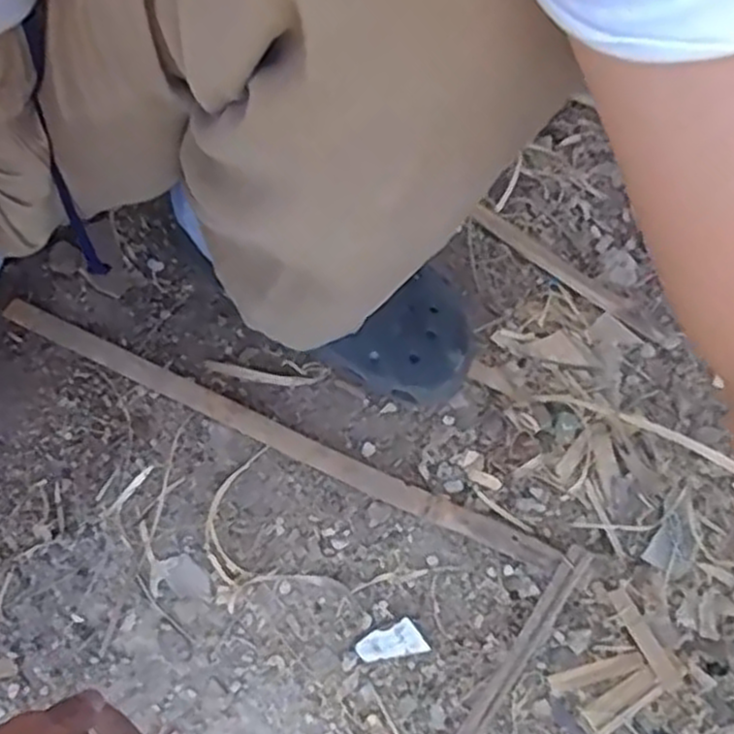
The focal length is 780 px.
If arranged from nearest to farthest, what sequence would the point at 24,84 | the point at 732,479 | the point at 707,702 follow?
the point at 24,84 → the point at 707,702 → the point at 732,479

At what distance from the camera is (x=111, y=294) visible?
64.5 centimetres

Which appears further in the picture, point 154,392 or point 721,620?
point 154,392

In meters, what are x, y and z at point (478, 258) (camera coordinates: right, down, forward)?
(0.095, -0.092, 0.675)

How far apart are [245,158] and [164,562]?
384mm

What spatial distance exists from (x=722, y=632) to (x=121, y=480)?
1.461 feet

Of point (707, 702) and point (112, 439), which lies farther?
point (112, 439)

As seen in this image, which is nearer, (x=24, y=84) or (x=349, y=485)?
(x=24, y=84)

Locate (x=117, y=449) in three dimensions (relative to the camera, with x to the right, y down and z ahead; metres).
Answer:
(-0.196, 0.065, 0.599)

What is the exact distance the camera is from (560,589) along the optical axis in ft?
1.784

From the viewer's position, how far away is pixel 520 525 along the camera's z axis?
1.910 feet

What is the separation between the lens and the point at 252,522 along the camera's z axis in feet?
1.903

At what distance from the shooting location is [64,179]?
0.479 meters

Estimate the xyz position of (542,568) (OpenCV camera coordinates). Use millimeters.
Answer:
(124, 144, 558)

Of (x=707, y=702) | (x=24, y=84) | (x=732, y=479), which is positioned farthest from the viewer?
(x=732, y=479)

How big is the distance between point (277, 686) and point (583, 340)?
35.2 centimetres

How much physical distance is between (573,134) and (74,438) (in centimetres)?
50.7

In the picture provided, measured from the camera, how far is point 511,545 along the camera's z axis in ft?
1.852

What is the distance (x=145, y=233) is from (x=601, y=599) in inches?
18.79

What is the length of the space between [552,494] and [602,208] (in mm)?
262

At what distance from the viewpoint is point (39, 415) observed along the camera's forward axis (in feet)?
1.984

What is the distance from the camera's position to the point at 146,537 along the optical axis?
568 mm

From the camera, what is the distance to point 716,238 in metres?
0.199
